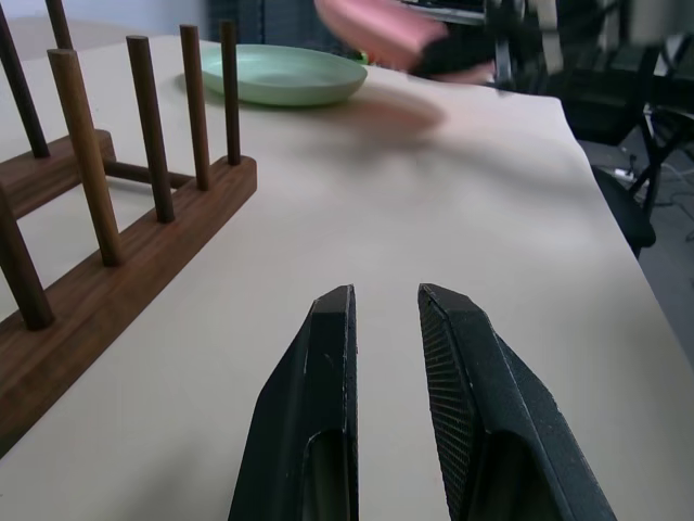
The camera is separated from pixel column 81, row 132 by 0.140 metres.
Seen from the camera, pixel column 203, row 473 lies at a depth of 0.126 metres.
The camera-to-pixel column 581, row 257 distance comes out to 0.254 metres.
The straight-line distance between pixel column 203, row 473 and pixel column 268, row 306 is 0.077 metres.
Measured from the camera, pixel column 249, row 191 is 0.267 metres away.
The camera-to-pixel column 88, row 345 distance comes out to 0.151 metres.
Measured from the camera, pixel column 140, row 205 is 0.247 metres away.
